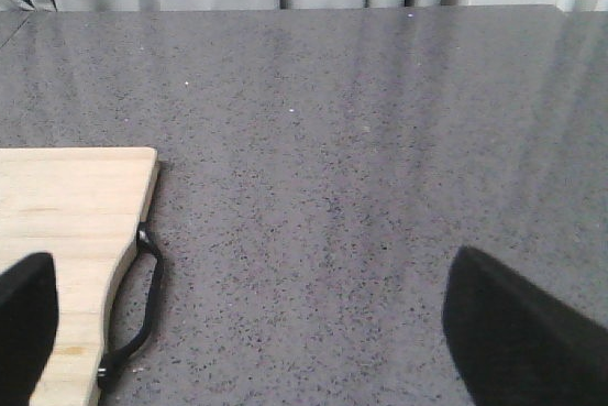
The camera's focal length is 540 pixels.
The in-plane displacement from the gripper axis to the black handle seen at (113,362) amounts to 8 cm to the left and 14 cm down.
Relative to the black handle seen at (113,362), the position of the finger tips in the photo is higher.
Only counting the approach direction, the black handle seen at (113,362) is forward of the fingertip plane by 13 cm.
